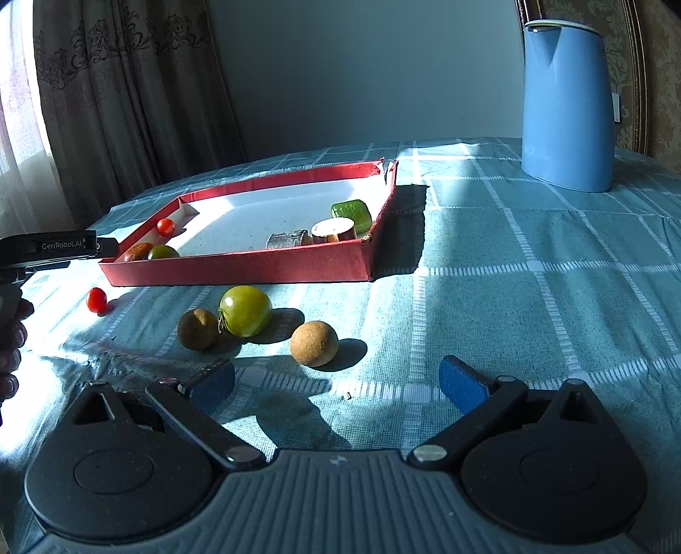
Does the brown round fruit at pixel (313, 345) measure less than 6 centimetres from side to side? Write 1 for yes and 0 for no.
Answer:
1
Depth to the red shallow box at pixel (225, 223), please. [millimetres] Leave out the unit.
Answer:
387
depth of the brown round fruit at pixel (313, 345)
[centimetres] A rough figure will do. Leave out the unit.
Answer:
17
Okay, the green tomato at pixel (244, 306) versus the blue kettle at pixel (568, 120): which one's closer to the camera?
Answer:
green tomato
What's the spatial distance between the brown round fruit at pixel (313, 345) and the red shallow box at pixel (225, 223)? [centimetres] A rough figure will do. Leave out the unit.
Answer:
28
